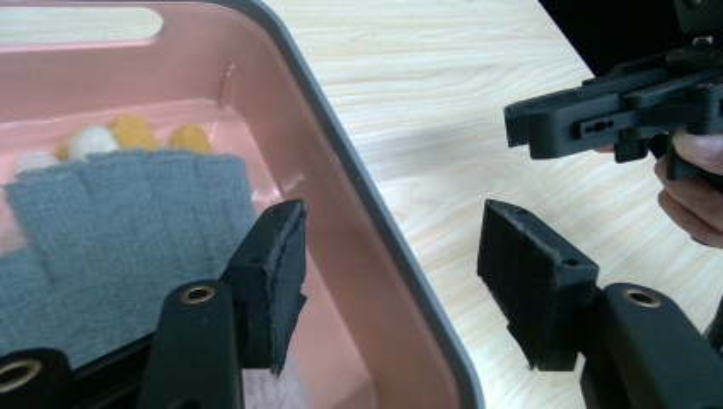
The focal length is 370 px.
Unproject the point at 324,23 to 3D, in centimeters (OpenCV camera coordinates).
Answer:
(-3.6, -17.7, 35.9)

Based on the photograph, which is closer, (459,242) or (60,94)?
(60,94)

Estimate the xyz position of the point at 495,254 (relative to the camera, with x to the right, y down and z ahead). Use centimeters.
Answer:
(3.3, 1.2, 9.2)

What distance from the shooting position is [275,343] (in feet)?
0.249

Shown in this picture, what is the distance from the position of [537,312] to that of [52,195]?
7.18 inches

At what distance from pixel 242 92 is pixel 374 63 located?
0.155 metres

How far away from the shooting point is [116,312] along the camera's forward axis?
0.130 m

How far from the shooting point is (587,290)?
0.227 ft

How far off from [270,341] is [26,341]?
0.328 ft

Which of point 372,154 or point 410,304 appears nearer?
point 410,304

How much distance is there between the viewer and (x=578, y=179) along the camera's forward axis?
0.424 metres

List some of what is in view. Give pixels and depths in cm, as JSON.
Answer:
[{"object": "grey glove", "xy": [109, 222], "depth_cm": 15.3}]

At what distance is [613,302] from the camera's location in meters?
0.063

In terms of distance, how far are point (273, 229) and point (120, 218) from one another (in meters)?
0.107

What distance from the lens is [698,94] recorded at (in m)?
0.157

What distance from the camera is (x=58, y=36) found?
246mm

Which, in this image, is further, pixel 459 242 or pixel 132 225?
pixel 459 242

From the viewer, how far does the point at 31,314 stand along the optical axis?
4.82 inches
